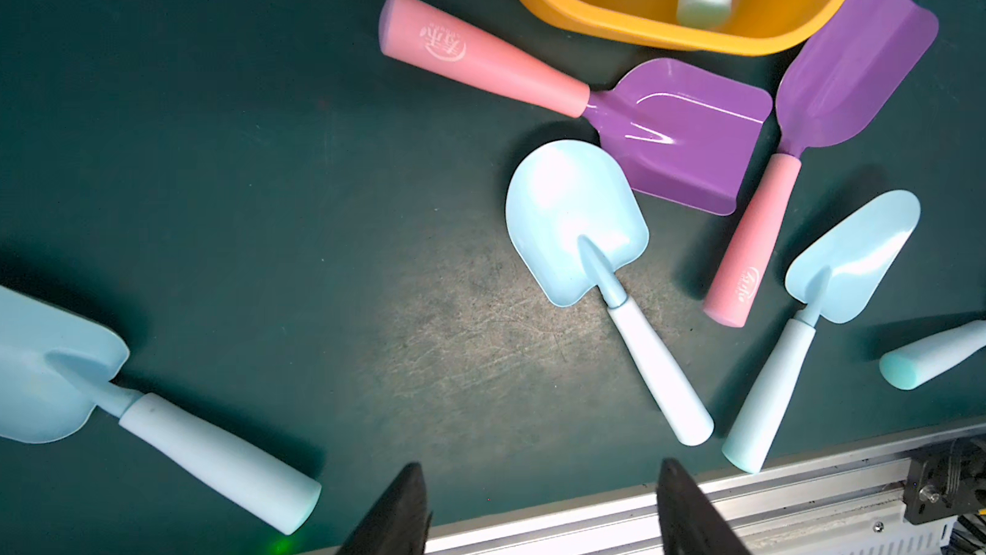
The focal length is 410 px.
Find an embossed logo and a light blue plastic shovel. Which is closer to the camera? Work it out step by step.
Embossed logo: at (445, 44), depth: about 18.2 cm
Light blue plastic shovel: at (836, 273), depth: about 28.5 cm
Comparison: 18.2 < 28.5
Closer: embossed logo
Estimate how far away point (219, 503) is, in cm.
24.4
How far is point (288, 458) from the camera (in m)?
0.245
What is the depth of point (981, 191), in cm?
30.3
